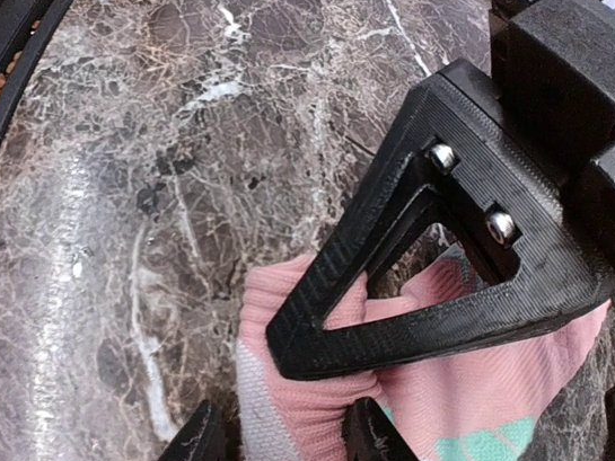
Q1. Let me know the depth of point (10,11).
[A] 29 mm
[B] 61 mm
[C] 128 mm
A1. [C] 128 mm

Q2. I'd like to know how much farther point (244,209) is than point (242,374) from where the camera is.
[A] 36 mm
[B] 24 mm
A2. [A] 36 mm

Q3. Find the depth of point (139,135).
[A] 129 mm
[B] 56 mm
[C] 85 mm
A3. [A] 129 mm

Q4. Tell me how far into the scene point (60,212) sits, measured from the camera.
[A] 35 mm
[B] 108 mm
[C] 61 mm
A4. [B] 108 mm

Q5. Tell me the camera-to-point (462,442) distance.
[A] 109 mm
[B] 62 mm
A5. [A] 109 mm

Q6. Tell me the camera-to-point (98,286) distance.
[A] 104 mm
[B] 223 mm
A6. [A] 104 mm

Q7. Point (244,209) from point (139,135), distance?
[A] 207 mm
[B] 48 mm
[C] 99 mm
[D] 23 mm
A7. [B] 48 mm

